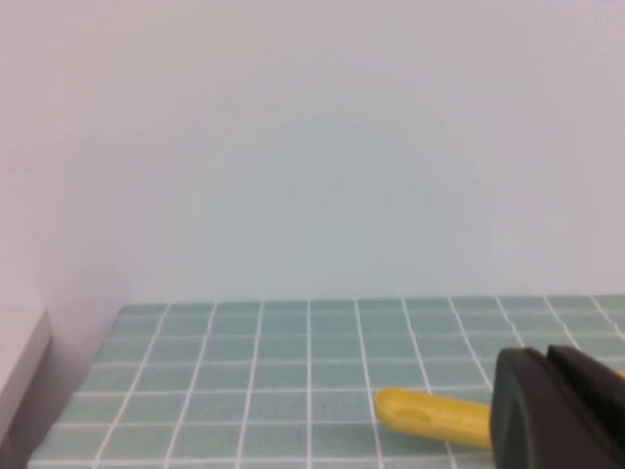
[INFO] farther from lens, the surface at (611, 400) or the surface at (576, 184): The surface at (576, 184).
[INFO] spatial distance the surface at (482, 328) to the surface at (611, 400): 52.9 cm.
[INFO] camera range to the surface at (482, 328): 59.7 cm.
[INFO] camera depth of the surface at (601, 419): 8.7 cm.
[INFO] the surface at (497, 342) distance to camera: 57.3 cm.
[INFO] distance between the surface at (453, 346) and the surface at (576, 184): 21.6 cm.
